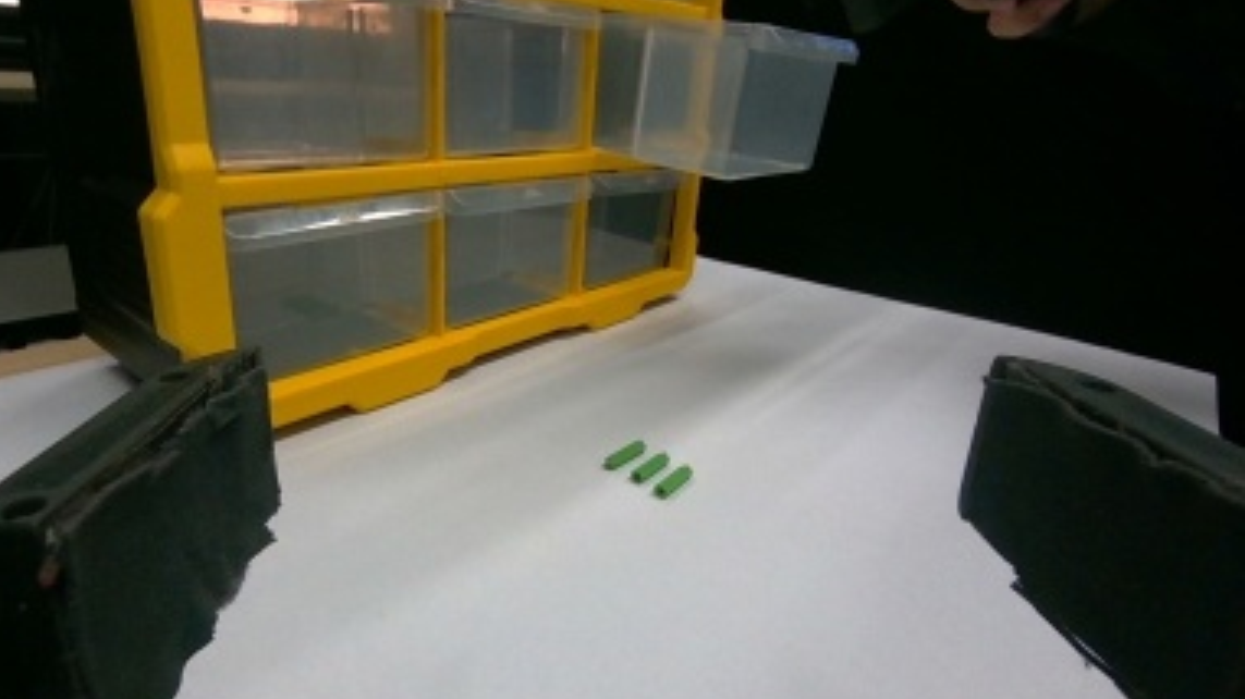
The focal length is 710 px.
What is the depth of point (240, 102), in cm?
28.4
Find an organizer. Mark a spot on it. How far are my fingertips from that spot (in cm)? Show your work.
Where the fingertips would meet: pixel (612, 400), depth ~ 11.4 cm
Organizer: pixel (357, 207), depth ~ 33.0 cm
Ahead = object depth - fingertip depth = 33.0 - 11.4 = 21.6 cm
Right of the fingertips ~ -10.0 cm
Down from the fingertips ~ -7.6 cm
Straight-line distance = sqrt(ahead**2 + right**2 + down**2) = sqrt(21.6**2 + (-10.0)**2 + (-7.6)**2) = 25.0 cm
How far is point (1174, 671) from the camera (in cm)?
6.8
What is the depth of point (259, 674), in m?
0.21
